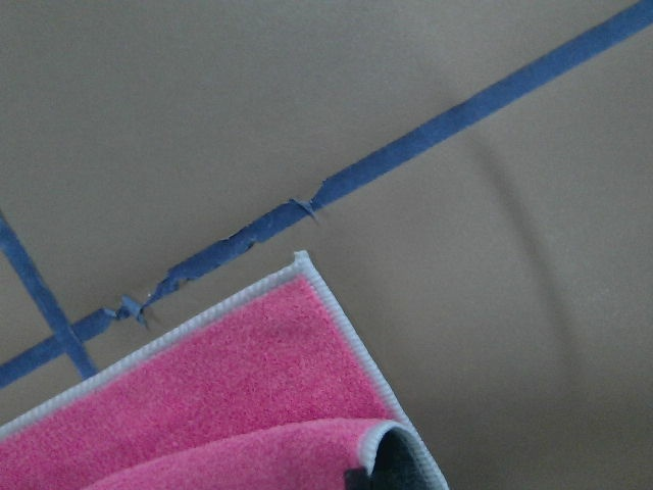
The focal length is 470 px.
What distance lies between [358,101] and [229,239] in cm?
8.2

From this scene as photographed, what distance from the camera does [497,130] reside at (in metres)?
0.20

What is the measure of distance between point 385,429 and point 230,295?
0.09m

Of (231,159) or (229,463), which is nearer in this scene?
(229,463)

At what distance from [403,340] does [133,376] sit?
0.416 ft

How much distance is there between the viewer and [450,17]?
0.19 m

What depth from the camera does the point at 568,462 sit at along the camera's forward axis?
21.4 cm

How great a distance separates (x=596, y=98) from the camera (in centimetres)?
19.1

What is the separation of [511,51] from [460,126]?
3.5 centimetres

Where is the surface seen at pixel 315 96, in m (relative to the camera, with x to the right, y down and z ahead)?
(-0.005, -0.062, 0.199)

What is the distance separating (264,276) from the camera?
0.21 meters

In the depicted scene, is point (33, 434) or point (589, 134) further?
point (33, 434)

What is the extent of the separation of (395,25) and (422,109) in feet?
0.12

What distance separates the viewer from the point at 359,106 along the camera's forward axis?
0.20 meters

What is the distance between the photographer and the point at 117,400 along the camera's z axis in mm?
222

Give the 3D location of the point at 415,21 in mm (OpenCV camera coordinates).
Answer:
(36, -90, 192)

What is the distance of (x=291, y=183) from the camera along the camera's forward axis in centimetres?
20.5

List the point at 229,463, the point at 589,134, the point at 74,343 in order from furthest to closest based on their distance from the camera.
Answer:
the point at 74,343, the point at 589,134, the point at 229,463

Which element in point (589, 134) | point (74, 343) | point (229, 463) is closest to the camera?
point (229, 463)

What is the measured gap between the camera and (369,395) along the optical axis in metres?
0.22

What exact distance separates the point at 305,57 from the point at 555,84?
0.337 ft

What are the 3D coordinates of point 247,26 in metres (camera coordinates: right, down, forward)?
(-0.034, -0.091, 0.197)

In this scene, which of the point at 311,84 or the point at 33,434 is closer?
the point at 311,84
